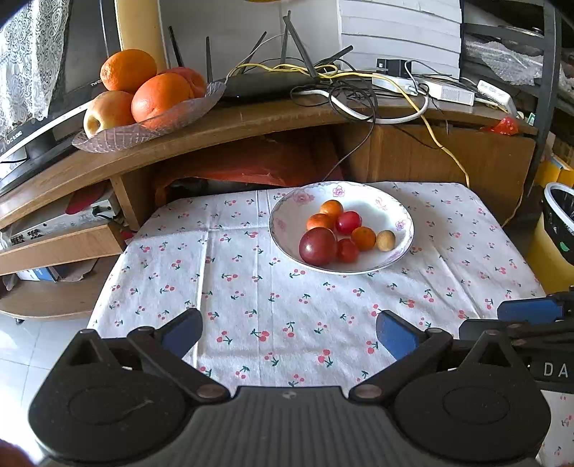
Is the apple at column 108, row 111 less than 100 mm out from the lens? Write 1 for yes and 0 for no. 0
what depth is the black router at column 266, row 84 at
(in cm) ~40.4 cm
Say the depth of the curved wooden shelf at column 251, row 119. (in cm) ~31.8 cm
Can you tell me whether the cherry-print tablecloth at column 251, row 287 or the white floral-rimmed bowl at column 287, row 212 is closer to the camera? the cherry-print tablecloth
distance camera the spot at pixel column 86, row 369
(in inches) ~2.2 in
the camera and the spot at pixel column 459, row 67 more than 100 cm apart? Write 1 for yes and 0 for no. 0
